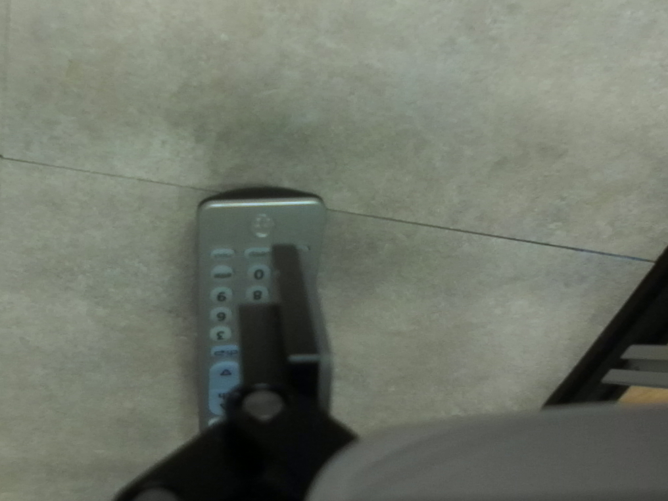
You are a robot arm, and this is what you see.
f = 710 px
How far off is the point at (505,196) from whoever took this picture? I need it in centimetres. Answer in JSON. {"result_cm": 31.4}
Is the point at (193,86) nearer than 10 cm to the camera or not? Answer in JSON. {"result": false}
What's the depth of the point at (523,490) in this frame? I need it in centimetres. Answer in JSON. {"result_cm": 7.6}
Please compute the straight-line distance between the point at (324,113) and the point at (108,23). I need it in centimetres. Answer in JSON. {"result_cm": 8.5}
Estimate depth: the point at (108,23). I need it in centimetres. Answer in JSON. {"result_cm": 23.1}
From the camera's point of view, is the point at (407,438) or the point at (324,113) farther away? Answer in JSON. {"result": "point at (324,113)"}
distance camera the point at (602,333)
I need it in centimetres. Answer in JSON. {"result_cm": 38.5}
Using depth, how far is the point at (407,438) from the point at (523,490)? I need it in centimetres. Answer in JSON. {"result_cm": 1.3}
